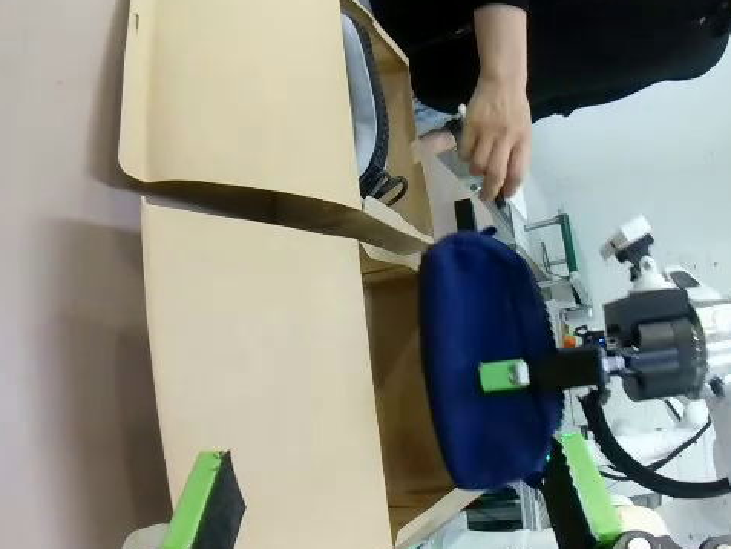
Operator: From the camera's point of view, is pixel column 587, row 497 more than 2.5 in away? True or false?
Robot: True
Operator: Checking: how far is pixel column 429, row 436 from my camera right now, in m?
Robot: 0.580 m
